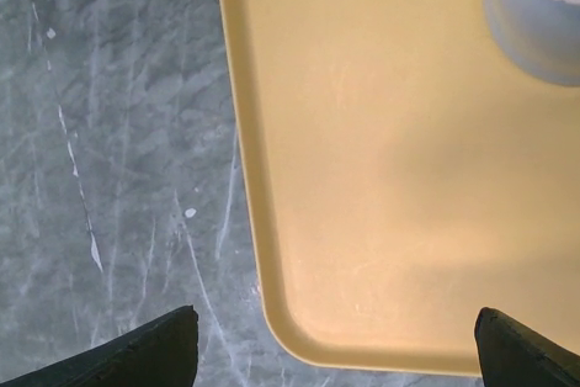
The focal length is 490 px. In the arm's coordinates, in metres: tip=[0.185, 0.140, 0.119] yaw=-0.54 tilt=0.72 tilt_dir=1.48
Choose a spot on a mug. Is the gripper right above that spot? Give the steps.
Mug: pixel (575, 25)
Going straight down, the gripper lands at: (422, 248)
Gap right in the image ≈ 0.061 m
Gap up in the image ≈ 0.085 m
Image right, in the arm's axes = (cos(yaw), sin(yaw)) = (cos(-0.54), sin(-0.54)) = (0.858, -0.514)
Image up, in the arm's axes = (-sin(yaw), cos(yaw)) = (0.514, 0.858)
Move = gap right * image right + gap up * image up = 0.061 * (0.858, -0.514) + 0.085 * (0.514, 0.858) = (0.096, 0.042) m
New position = tip + move = (0.185, 0.140) + (0.096, 0.042) = (0.281, 0.182) m
Distance to move = sqrt(0.096^2 + 0.042^2) = 0.105 m
Lined up (within 0.02 m)? 0.105 >= 0.02, so no
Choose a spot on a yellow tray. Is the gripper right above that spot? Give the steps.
Yellow tray: pixel (431, 185)
Going straight down, the gripper lands at: (422, 248)
Gap right in the image ≈ 0.004 m
Gap up in the image ≈ 0.033 m
Image right, in the arm's axes = (cos(yaw), sin(yaw)) = (cos(-0.54), sin(-0.54)) = (0.858, -0.514)
Image up, in the arm's axes = (-sin(yaw), cos(yaw)) = (0.514, 0.858)
Move = gap right * image right + gap up * image up = 0.004 * (0.858, -0.514) + 0.033 * (0.514, 0.858) = (0.020, 0.026) m
New position = tip + move = (0.185, 0.140) + (0.020, 0.026) = (0.205, 0.166) m
Distance to move = sqrt(0.020^2 + 0.026^2) = 0.033 m
Lined up (within 0.02 m)? 0.033 >= 0.02, so no
